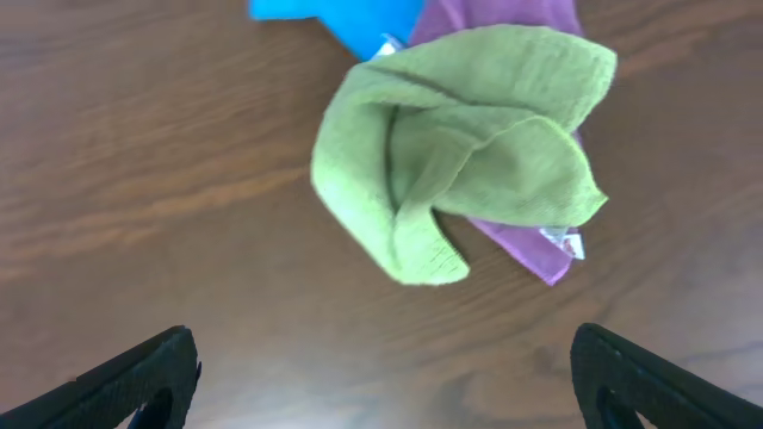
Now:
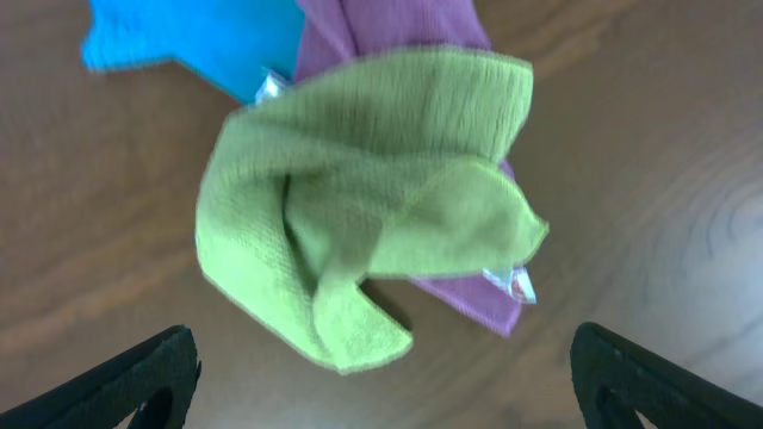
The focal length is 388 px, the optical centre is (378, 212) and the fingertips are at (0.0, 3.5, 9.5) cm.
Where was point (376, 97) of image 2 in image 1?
[476, 59]
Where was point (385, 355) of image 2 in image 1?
[443, 281]
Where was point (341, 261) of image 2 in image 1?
[423, 186]
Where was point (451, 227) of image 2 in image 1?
[519, 176]
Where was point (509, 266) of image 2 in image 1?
[564, 227]
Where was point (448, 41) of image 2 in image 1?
[547, 25]
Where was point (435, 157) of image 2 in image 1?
[519, 112]
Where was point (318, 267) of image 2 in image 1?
[403, 192]
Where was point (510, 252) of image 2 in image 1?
[568, 212]
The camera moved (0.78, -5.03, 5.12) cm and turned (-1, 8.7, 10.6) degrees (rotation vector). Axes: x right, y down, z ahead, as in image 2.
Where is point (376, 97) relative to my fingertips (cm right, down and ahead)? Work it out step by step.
In image 1: (476, 59)
Lens distortion: small
Corrected for the turn = (476, 59) rotated by (1, -8.7, -10.6) degrees = (386, 45)
Shift in y = 45 − 97 = -52 px
Pixels from centre = 45 − 212 = -167 px
Depth = (focal length × move down − pixels from centre × move ahead) / shift = (388 × (-5.03) − (-167) × 5.12) / (-52) = (-1951.64 − (-855.04)) / (-52) = -1096.6 / (-52) = 21.1 cm
Right of the camera = (x − centre x) × depth / focal length = (376 − 378) × 21.1 / 388 = -0.1 cm
Down from the camera = (y − centre y) × depth / focal length = (97 − 212) × 21.1 / 388 = -6.3 cm
Offset = (right, down, depth) − fingertips = (-0.1, -6.3, 21.1) − (0.0, 3.5, 9.5) = (-0.1, -9.8, 11.6) cm
Is that point where the fingertips would close? no
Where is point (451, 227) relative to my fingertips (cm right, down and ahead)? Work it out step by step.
In image 1: (519, 176)
Lens distortion: small
Corrected for the turn = (519, 176) rotated by (1, -8.7, -10.6) degrees = (447, 152)
Shift in y = 152 − 227 = -75 px
Pixels from centre = 152 − 212 = -60 px
Depth = (focal length × move down − pixels from centre × move ahead) / shift = (388 × (-5.03) − (-60) × 5.12) / (-75) = (-1951.64 − (-307.2)) / (-75) = -1644.44 / (-75) = 21.9 cm
Right of the camera = (x − centre x) × depth / focal length = (451 − 378) × 21.9 / 388 = 4.1 cm
Down from the camera = (y − centre y) × depth / focal length = (227 − 212) × 21.9 / 388 = 0.8 cm
Offset = (right, down, depth) − fingertips = (4.1, 0.8, 21.9) − (0.0, 3.5, 9.5) = (4.1, -2.7, 12.4) cm
Is that point where the fingertips would close? no
